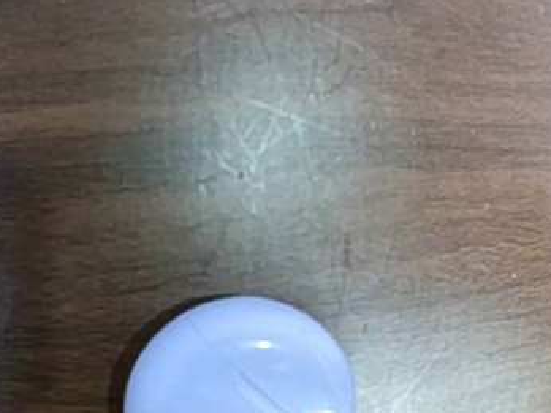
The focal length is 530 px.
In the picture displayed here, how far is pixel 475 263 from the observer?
0.448ft

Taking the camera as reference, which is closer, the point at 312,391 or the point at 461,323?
the point at 312,391

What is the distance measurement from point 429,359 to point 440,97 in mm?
68

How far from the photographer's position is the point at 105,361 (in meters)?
0.11

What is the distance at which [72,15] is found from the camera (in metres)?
0.11

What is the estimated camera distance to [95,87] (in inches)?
4.32

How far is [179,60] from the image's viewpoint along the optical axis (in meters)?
0.12

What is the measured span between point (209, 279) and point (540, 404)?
0.11m

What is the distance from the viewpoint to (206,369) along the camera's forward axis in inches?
3.83

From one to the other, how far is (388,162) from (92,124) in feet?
0.23

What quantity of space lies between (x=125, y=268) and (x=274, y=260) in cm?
3.3

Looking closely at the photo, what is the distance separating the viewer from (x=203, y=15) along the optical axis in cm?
11.6

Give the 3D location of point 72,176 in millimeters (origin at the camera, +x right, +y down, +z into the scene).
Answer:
(-44, -6, 109)

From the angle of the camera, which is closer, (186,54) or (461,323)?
(186,54)

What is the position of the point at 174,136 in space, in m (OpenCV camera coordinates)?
(-0.022, -0.015, 0.115)

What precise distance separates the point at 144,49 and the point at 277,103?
0.03 m

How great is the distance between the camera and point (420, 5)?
13.2cm

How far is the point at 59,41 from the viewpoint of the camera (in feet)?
0.35

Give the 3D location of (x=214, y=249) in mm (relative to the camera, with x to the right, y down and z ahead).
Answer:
(-13, 9, 117)

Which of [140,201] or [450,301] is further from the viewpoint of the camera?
[450,301]

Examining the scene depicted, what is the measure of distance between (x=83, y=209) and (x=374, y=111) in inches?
2.84
